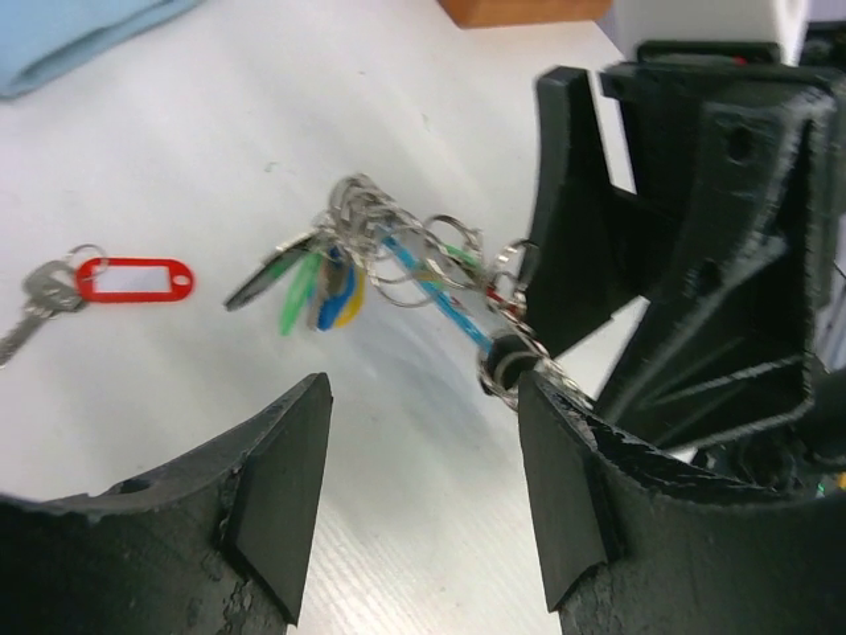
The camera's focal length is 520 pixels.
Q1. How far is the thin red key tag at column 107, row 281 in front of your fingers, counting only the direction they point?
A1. approx. 7.9 centimetres

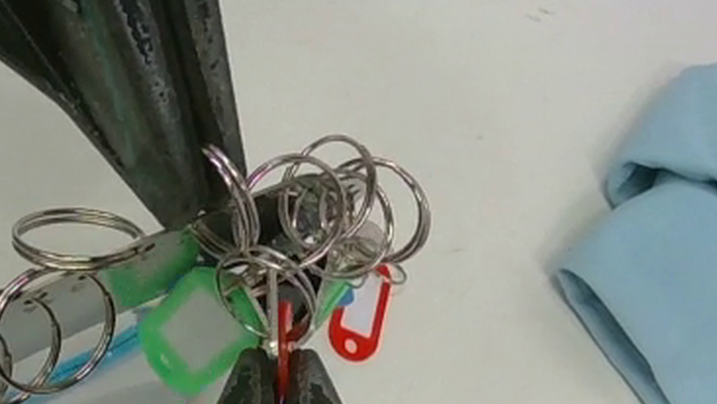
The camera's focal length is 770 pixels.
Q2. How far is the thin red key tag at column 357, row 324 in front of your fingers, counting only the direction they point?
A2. approx. 10.0 centimetres

